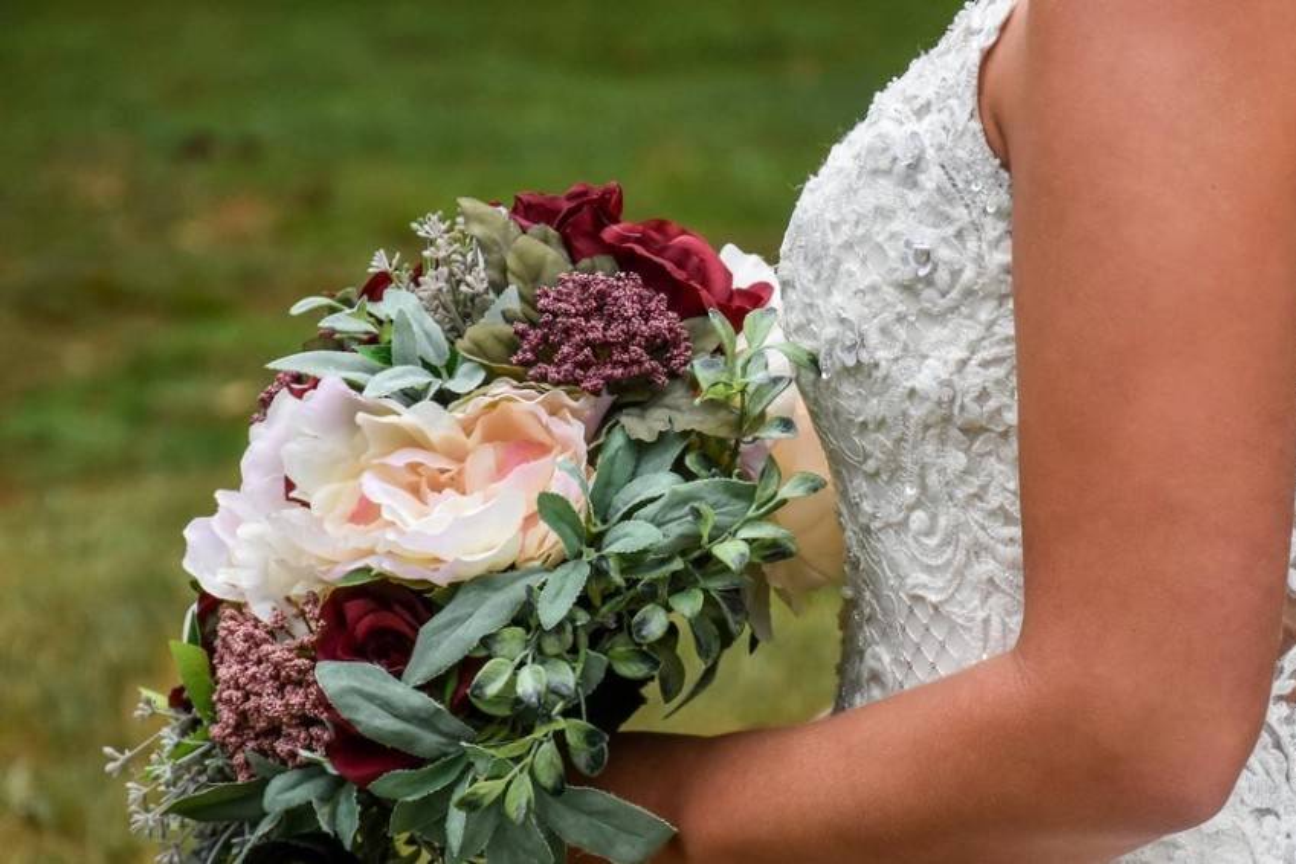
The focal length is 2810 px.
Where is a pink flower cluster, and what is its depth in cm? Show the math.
Location: (602, 335)
Edges: (515, 332), (687, 336)
Span in pixels = sqrt((687 - 515)^2 + (336 - 332)^2) = 172 px
Actual span ≈ 6.0 cm
Depth = focal length * actual span / span in pixels = 2810 * 6.0 / 172 = 98.0 cm
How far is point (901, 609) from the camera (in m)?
0.998
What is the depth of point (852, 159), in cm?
98.1
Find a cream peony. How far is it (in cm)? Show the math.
Location: (393, 492)
Edges: (188, 538), (585, 446)
Span in pixels = sqrt((585 - 188)^2 + (538 - 446)^2) = 408 px
Actual span ≈ 13.9 cm
Depth = focal length * actual span / span in pixels = 2810 * 13.9 / 408 = 95.7 cm
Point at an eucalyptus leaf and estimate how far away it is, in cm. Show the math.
Location: (391, 710)
Edges: (315, 669), (458, 745)
Span in pixels = sqrt((458 - 315)^2 + (745 - 669)^2) = 162 px
Actual span ≈ 5.3 cm
Depth = focal length * actual span / span in pixels = 2810 * 5.3 / 162 = 91.9 cm
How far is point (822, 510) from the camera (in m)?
1.037
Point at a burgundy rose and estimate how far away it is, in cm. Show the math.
Location: (379, 644)
Edges: (367, 786), (377, 582)
Span in pixels = sqrt((377 - 367)^2 + (786 - 582)^2) = 204 px
Actual span ≈ 6.9 cm
Depth = focal length * actual span / span in pixels = 2810 * 6.9 / 204 = 95.0 cm
